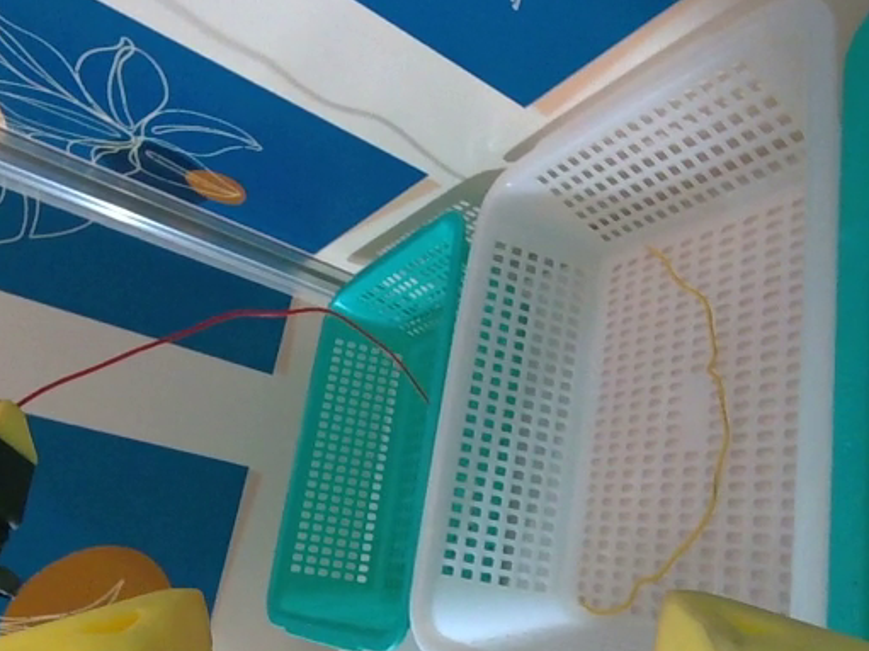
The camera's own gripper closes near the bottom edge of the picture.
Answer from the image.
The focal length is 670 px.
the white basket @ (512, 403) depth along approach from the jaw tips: 0.36 m.
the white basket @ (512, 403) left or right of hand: Right.
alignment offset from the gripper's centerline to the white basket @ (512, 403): 0.06 m right / 0.16 m down.
